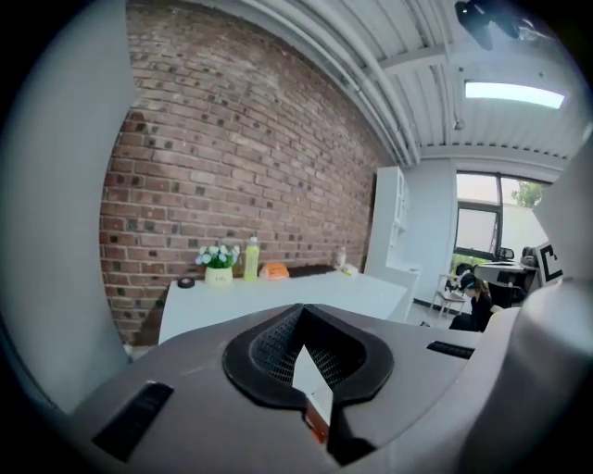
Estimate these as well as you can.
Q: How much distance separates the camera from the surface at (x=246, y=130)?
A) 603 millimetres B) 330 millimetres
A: A
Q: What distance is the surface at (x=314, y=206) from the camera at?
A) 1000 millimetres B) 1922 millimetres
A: A
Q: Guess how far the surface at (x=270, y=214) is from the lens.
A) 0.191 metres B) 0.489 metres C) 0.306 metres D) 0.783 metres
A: D
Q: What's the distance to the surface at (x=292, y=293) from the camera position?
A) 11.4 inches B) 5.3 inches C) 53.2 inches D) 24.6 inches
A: D
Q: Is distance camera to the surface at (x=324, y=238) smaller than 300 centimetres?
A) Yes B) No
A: A
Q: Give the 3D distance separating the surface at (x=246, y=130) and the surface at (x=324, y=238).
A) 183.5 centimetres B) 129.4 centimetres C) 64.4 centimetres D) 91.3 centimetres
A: D
